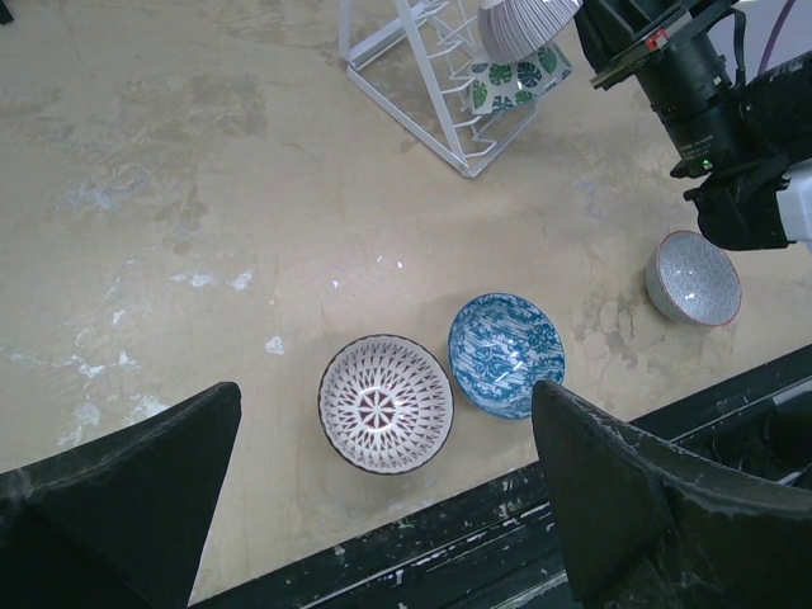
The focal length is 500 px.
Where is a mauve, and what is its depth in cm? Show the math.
Pixel: (385, 404)
Edge pixels: (385, 334), (385, 475)
Apparent span = 475 - 334 = 141 px
Physical span ≈ 11.5 cm
Depth = focal length * physical span / apparent span = 500 * 11.5 / 141 = 40.8 cm
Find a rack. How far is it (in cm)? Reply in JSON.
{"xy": [438, 100], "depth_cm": 51.5}
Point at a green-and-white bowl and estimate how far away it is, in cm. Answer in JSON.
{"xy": [514, 79], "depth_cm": 48.4}
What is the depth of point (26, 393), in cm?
38.3
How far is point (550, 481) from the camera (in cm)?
13.0
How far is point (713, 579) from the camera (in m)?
0.062
